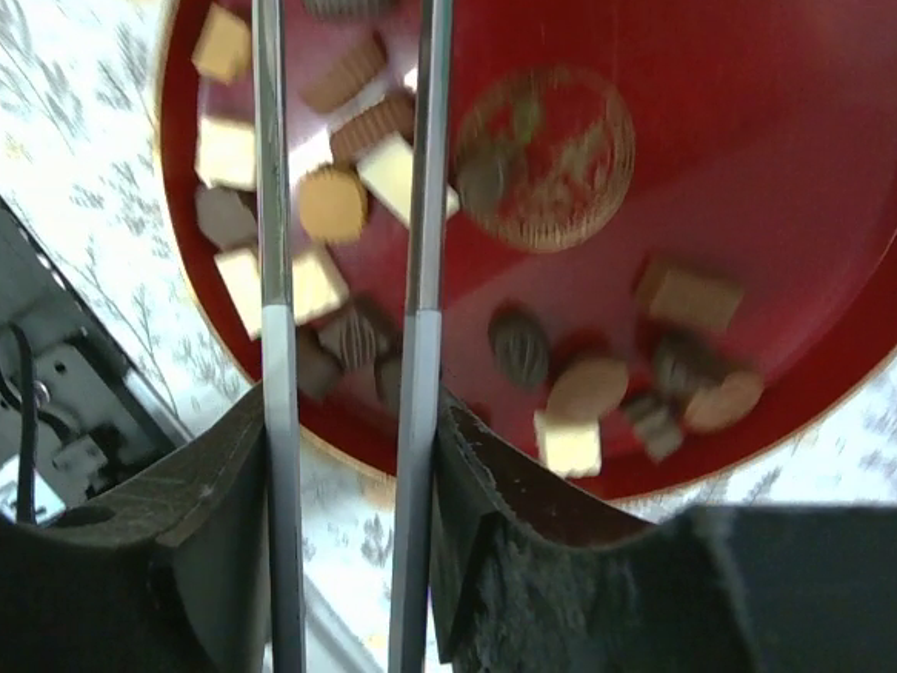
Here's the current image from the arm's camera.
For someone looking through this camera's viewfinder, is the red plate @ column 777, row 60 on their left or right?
Right
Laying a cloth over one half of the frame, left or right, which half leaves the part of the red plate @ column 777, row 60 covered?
Right
